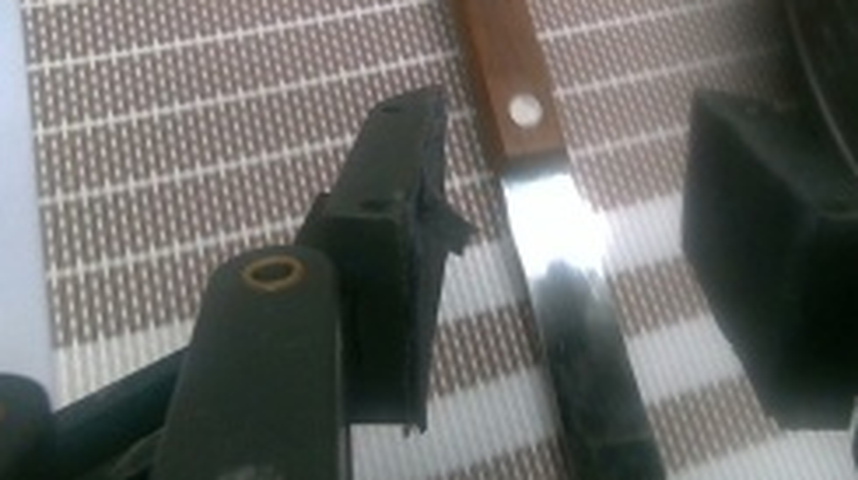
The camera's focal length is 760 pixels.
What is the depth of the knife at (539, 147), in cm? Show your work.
Real size: about 1.4 cm
Edge pixels: (491, 160), (565, 140)
Size in pixels = sqrt((565 - 491)^2 + (160 - 140)^2) = 77 px
Depth = focal length * real size / size in pixels = 760 * 1.4 / 77 = 13.8 cm
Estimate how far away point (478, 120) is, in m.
0.142
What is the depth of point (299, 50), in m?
0.143
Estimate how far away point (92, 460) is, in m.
0.065
